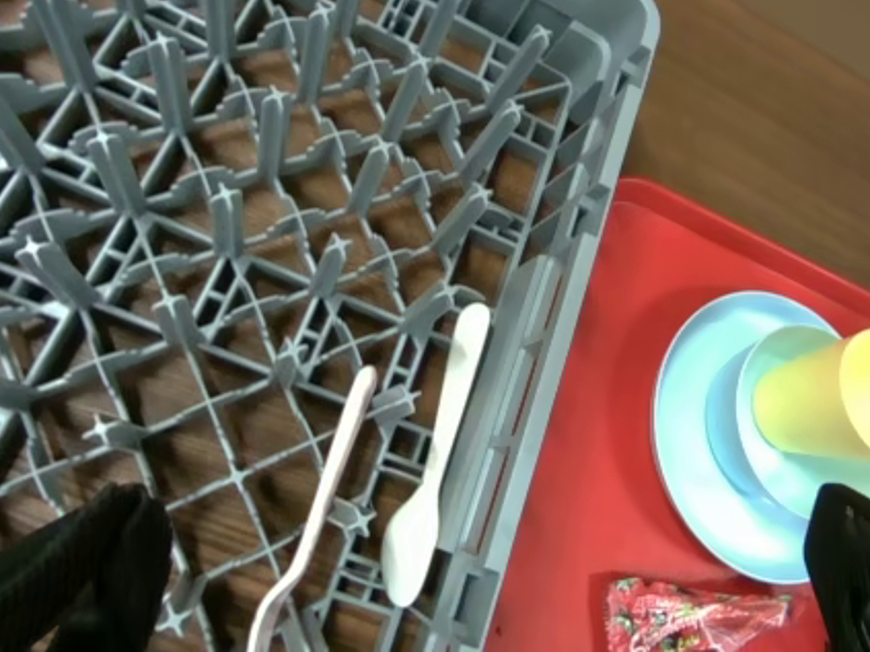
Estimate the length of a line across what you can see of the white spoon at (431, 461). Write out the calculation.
True size ≈ 15.4 cm
Opposite edges: (392, 600), (477, 305)
Size in pixels = √((477 - 392)² + (600 - 305)²) = 307 px
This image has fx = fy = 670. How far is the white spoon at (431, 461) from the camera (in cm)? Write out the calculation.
Distance from the camera = focal length · true size / size in pixels = 670 · 15.4 / 307 = 33.6 cm
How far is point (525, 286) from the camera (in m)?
0.367
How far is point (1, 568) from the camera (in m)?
0.067
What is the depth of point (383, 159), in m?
0.323
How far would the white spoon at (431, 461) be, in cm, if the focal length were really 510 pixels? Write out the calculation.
Distance from the camera = focal length · true size / size in pixels = 510 · 15.4 / 307 = 25.6 cm
